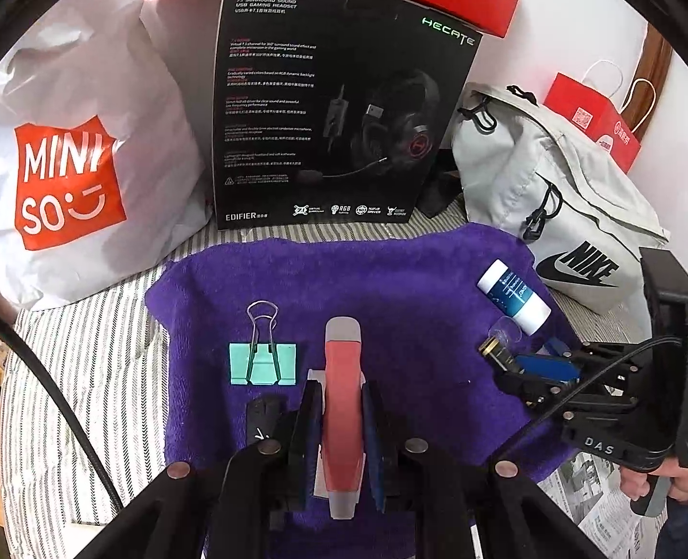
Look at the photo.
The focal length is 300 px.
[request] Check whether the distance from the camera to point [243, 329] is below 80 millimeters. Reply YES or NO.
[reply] NO
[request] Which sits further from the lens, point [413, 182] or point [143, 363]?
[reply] Point [413, 182]
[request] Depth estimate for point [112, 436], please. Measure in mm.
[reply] 126 millimeters
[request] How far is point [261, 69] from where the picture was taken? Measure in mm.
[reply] 167 millimeters
